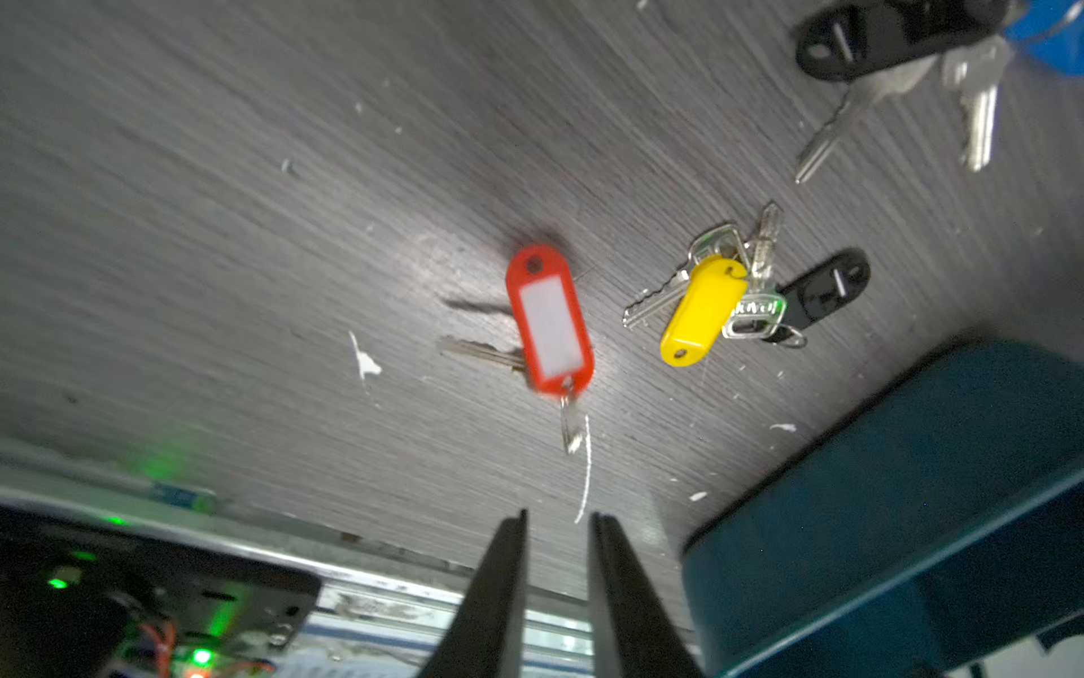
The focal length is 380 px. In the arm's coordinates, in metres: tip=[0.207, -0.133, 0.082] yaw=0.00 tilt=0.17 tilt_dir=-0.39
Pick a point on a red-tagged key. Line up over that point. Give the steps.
Red-tagged key: pixel (559, 356)
Spot straight below the gripper: (522, 366)
Gap right in the picture ≈ 0.010 m
Gap up in the picture ≈ 0.022 m
Picture right, in the arm's axes = (cos(yaw), sin(yaw)) = (cos(0.00), sin(0.00)) = (1.000, 0.000)
Picture up, in the arm's axes = (-sin(yaw), cos(yaw)) = (0.000, 1.000)
Move = gap right × picture right + gap up × picture up = 0.010 × (1.000, 0.000) + 0.022 × (0.000, 1.000) = (0.010, 0.022) m
Target = tip + move = (0.207, -0.133) + (0.010, 0.022) = (0.217, -0.111) m
Distance to move = √(0.010² + 0.022²) = 0.024 m
Lined up before the move (within 0.02 m)? 0.024 ≥ 0.02, so no
